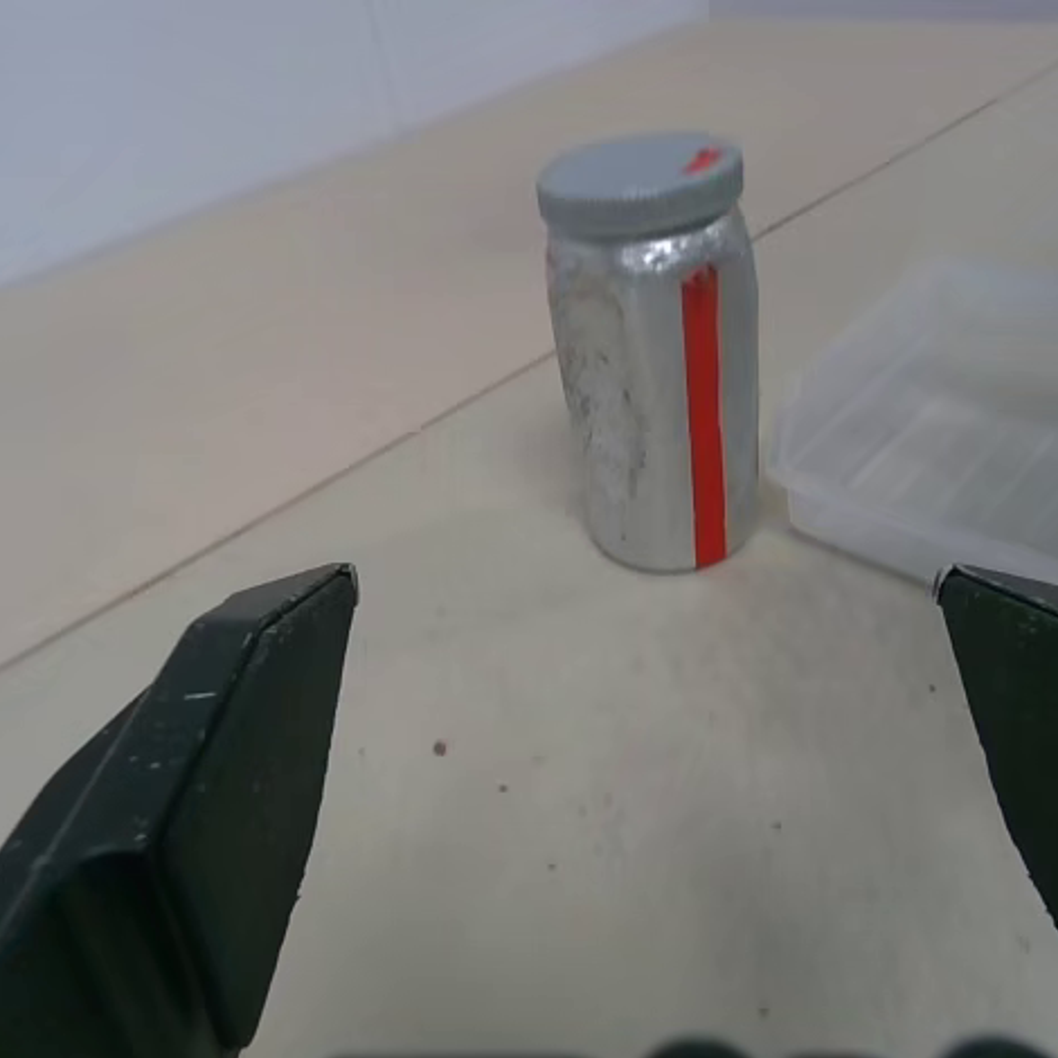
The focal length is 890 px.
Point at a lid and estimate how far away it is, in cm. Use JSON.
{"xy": [638, 181], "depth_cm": 19.4}
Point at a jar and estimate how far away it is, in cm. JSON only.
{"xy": [656, 381], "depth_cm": 21.2}
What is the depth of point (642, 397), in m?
0.216
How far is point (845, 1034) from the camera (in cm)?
15.0
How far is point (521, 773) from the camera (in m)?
0.203
